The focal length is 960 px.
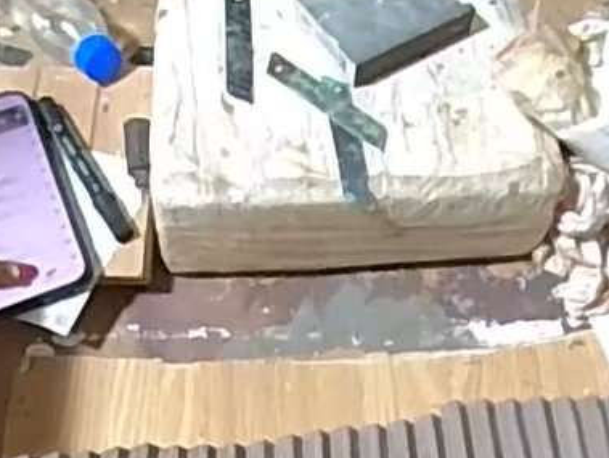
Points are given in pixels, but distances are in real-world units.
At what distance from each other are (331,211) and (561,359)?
189 millimetres

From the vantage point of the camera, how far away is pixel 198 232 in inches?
23.68

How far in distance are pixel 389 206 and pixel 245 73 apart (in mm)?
132

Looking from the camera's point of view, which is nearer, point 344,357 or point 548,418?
point 548,418

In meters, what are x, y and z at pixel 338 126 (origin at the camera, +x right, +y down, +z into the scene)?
(0.022, -0.066, 0.610)

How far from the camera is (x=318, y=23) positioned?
62.0cm

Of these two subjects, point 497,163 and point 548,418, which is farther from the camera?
point 497,163

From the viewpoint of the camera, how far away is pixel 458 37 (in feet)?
2.101

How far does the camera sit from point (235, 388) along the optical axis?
2.030ft

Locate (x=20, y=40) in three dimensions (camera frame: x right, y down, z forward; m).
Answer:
(-0.222, -0.147, 0.763)

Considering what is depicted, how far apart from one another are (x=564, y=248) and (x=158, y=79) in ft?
0.975

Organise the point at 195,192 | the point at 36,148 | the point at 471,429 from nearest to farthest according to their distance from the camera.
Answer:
the point at 471,429, the point at 195,192, the point at 36,148

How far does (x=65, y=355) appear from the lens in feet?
2.081

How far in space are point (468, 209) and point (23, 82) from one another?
333mm

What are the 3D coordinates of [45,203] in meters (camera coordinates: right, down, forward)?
(-0.168, -0.017, 0.635)

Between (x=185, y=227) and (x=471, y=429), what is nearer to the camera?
(x=471, y=429)

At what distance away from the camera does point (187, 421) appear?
2.000ft

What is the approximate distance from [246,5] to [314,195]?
6.21 inches

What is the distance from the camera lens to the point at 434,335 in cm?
64.7

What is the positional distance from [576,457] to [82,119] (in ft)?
1.332

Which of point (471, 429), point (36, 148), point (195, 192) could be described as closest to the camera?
point (471, 429)

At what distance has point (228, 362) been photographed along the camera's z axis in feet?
2.054

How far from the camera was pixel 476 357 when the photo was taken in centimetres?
63.4
